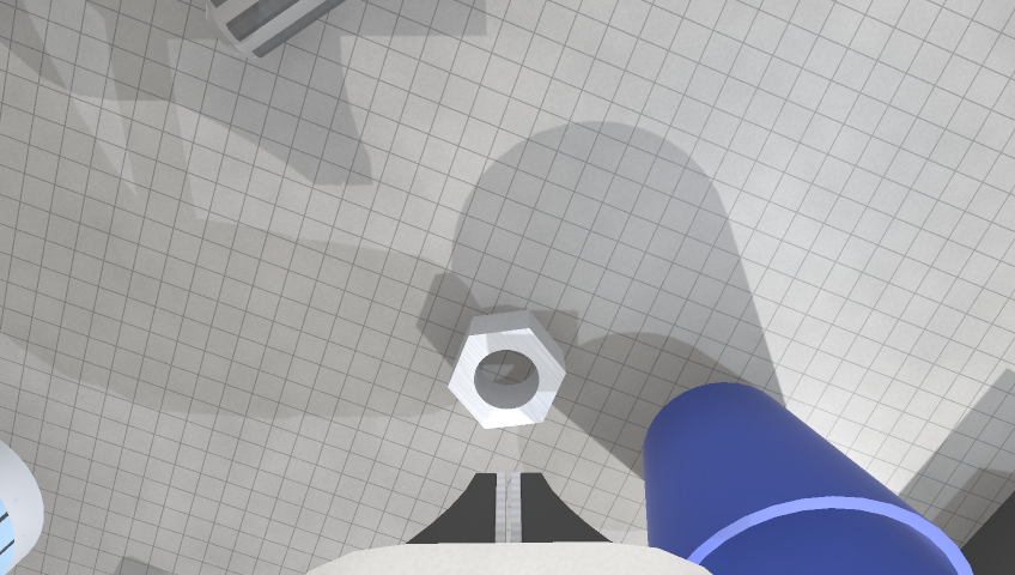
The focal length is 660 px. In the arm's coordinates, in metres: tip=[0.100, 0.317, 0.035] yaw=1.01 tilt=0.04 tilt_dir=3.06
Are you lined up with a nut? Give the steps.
Nut: pixel (508, 398)
Spot straight below the gripper: (513, 361)
Error right in the image: about -0.001 m
Error up in the image: about -0.008 m
Image right, in the arm's axes = (cos(yaw), sin(yaw)) = (cos(1.01), sin(1.01)) = (0.532, 0.847)
Image up, in the arm's axes = (-sin(yaw), cos(yaw)) = (-0.847, 0.532)
Move = error right * image right + error up * image up = -0.001 * (0.532, 0.847) + (-0.008) * (-0.847, 0.532) = (0.006, -0.005) m
New position = tip + move = (0.100, 0.317) + (0.006, -0.005) = (0.106, 0.312) m
Length of the move = sqrt(0.006^2 + (-0.005)^2) = 0.008 m
Lined up (within 0.02 m)? 0.008 < 0.02, so yes
